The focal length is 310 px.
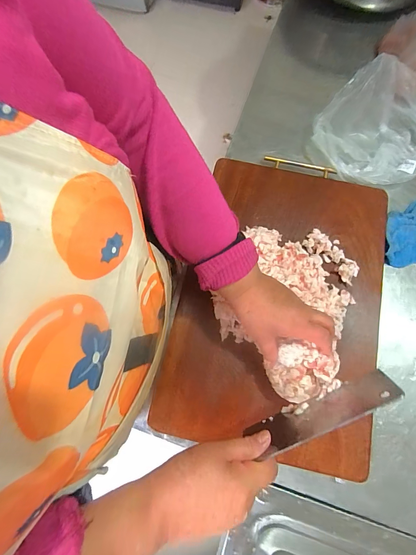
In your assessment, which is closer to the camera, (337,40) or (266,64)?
(337,40)

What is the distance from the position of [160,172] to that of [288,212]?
0.316 metres

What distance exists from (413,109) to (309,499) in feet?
2.345

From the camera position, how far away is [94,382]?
8.27 inches

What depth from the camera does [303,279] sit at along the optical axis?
490mm

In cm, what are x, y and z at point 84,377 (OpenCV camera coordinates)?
(-7.6, 6.0, 20.1)

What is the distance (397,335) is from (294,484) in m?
0.287

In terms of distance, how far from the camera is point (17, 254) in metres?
0.154

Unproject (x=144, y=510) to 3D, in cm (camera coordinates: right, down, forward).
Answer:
(-5.5, 20.3, 29.5)

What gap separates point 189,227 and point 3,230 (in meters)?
0.212

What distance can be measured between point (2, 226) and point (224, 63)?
2.288 m

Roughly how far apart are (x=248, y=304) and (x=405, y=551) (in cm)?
43.5

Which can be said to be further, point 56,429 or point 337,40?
point 337,40

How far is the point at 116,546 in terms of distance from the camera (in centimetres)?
28.2

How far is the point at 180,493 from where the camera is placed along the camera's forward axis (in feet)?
0.988

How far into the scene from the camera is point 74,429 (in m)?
0.201

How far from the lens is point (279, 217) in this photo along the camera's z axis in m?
0.550

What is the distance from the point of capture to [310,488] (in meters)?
0.481

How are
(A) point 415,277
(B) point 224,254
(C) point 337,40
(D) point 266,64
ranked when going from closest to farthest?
(B) point 224,254 < (A) point 415,277 < (C) point 337,40 < (D) point 266,64

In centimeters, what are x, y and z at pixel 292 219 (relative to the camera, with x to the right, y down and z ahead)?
(15.5, -10.7, 54.7)

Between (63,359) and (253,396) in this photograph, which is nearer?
(63,359)

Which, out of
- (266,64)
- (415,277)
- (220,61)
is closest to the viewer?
(415,277)

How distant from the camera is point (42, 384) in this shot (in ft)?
0.578
